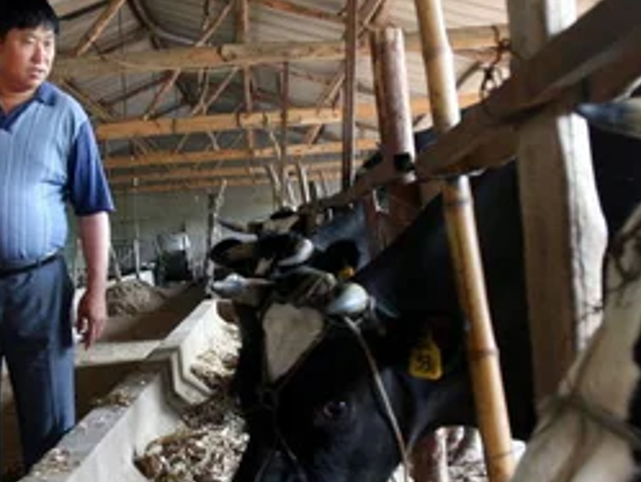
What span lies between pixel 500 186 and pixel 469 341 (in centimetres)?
73

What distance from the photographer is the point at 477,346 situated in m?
2.15

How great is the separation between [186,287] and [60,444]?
48.4ft

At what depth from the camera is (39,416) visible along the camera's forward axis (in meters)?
2.99

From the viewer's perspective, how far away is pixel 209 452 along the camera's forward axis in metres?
3.93

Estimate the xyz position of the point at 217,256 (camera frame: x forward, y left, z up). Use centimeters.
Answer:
(400, 48, -8)

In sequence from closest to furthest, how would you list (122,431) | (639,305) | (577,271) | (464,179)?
(639,305), (577,271), (464,179), (122,431)

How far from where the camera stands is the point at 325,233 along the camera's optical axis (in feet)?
15.8

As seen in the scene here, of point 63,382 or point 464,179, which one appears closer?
point 464,179

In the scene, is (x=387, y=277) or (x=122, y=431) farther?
(x=122, y=431)

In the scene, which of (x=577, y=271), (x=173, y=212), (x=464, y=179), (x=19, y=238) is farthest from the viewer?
(x=173, y=212)

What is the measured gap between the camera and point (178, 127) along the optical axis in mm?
11562

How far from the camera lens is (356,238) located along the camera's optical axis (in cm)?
469

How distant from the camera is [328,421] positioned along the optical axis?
2.36m

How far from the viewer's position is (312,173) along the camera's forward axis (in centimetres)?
2215

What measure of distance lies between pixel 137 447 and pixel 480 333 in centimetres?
213

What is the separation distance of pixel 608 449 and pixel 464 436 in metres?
3.80

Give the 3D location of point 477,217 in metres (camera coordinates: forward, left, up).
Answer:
(2.75, -0.48, 0.07)

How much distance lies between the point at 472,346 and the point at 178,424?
2.83 meters

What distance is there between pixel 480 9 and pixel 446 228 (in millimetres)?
8022

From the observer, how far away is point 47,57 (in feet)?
9.31

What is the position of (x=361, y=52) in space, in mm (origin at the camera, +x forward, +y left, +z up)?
(12137, -540, 2547)

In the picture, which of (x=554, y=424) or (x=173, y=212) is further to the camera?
(x=173, y=212)
